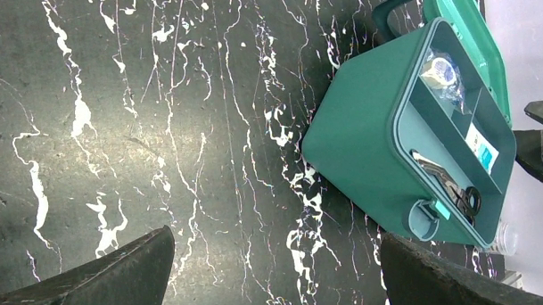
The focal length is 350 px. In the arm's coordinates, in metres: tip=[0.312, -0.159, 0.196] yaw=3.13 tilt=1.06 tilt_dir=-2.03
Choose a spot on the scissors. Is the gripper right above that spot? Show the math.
Scissors: pixel (466, 199)
Where the gripper would land: (146, 221)
Error right in the picture: about 0.320 m
Error up in the picture: about 0.023 m
Picture right, in the arm's axes = (cos(yaw), sin(yaw)) = (cos(3.13), sin(3.13)) = (-1.000, 0.012)
Picture up, in the arm's axes = (-sin(yaw), cos(yaw)) = (-0.012, -1.000)
Move = error right * picture right + error up * picture up = 0.320 * (-1.000, 0.012) + 0.023 * (-0.012, -1.000) = (-0.320, -0.019) m
New position = tip + move = (0.312, -0.159) + (-0.320, -0.019) = (-0.008, -0.178) m
Distance to move = sqrt((-0.320)^2 + (-0.019)^2) = 0.321 m
Lined up (within 0.02 m)? 0.321 >= 0.02, so no
